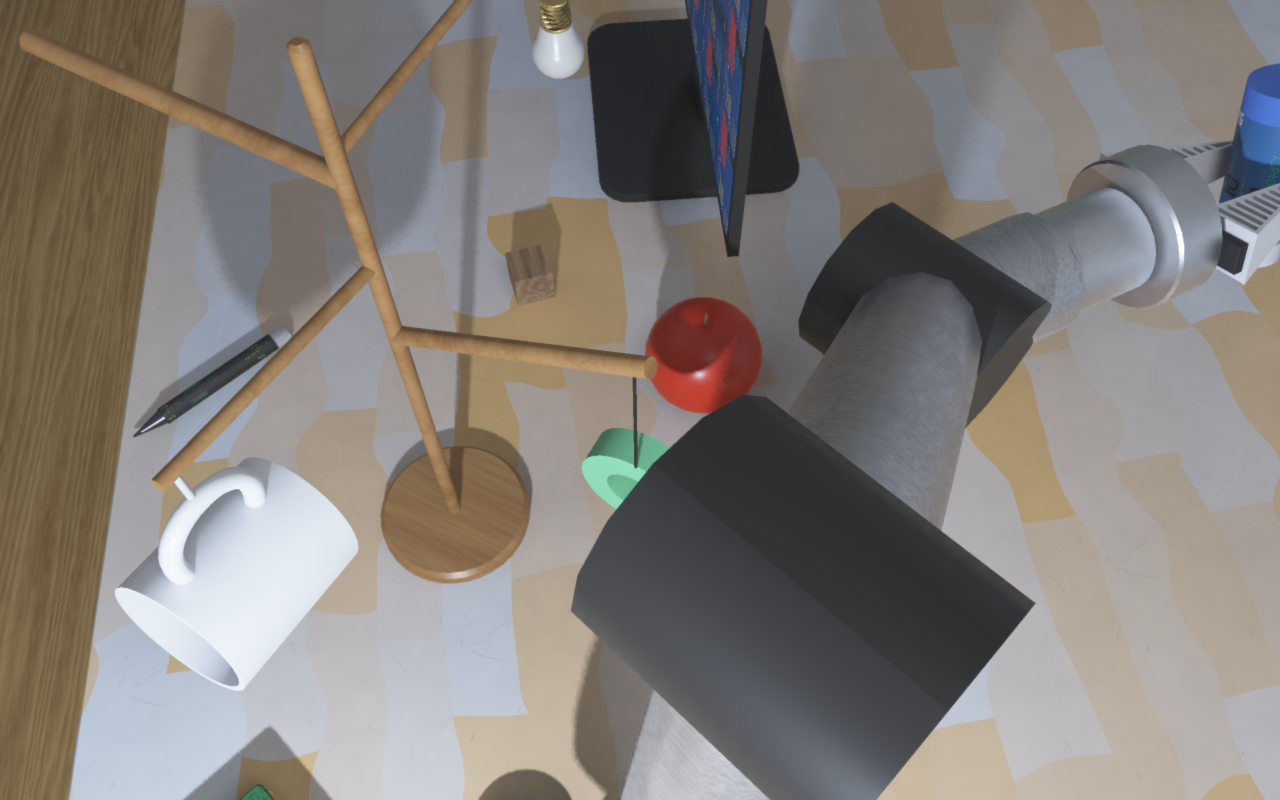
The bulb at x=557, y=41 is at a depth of 57cm.
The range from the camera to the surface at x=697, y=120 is 94cm.
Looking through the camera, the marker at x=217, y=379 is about 79cm away.
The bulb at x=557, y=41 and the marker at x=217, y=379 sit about 39cm from each other.
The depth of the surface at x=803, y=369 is 81cm.
